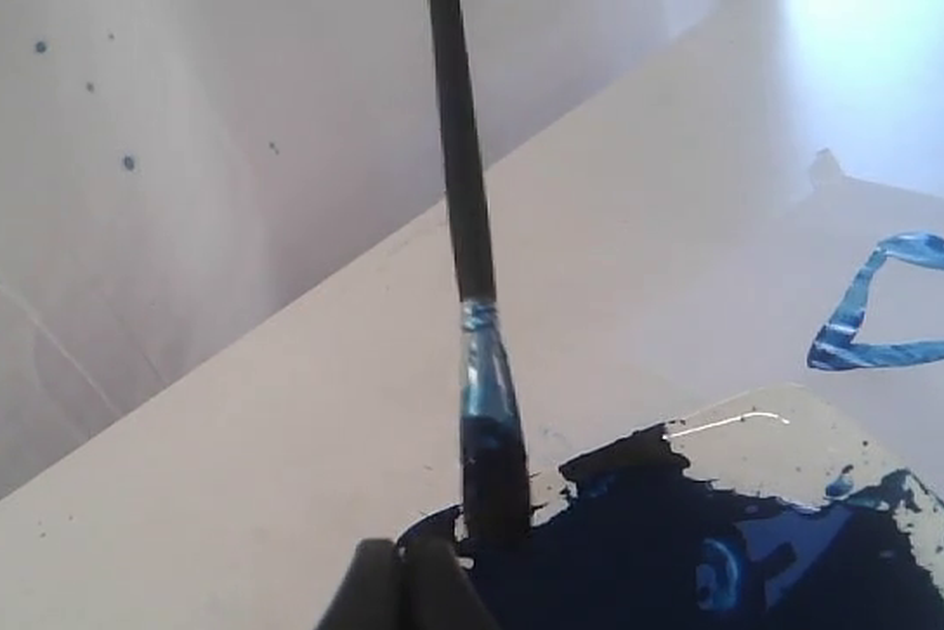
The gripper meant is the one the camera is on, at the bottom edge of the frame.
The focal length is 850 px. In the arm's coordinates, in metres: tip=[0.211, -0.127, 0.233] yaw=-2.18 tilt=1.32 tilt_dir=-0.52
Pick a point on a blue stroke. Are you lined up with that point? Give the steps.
Blue stroke: at (835, 351)
Spot straight below the gripper: below the picture
Offset right in the picture ≈ 0.171 m
Offset up in the picture ≈ 0.316 m
Picture right, in the arm's axes = (cos(yaw), sin(yaw)) = (cos(-2.18), sin(-2.18)) = (-0.572, -0.820)
Picture up, in the arm's axes = (-sin(yaw), cos(yaw)) = (0.820, -0.572)
Move = offset right · picture right + offset up · picture up = 0.171 · (-0.572, -0.820) + 0.316 · (0.820, -0.572) = (0.161, -0.321) m
Target = tip + move = (0.211, -0.127) + (0.161, -0.321) = (0.372, -0.448) m
Distance to move = √(0.161² + (-0.321)²) = 0.359 m
Lined up (within 0.02 m)? 0.359 ≥ 0.02, so no
